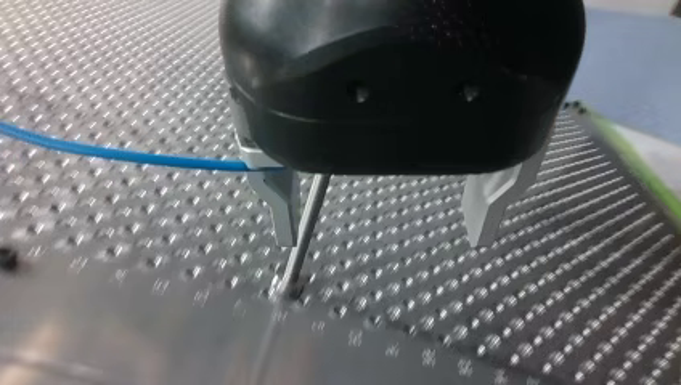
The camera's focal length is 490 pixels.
Query: Can you tell how far the spot at (57, 310) is from the camera? [mm] Just the number.
Result: 213
Query: How far is it from the spot at (57, 310) over to the spot at (151, 259)? [mm] Just the number.
Result: 52
Query: The spot at (240, 249) closer than the spot at (188, 42)?
Result: Yes
Query: Where along the depth axis is the spot at (558, 174), counting from the camera? [mm] Just the number.
Result: 531
Query: Guess how far the spot at (151, 259) is from the lens. [mm] Just the number.
Result: 255
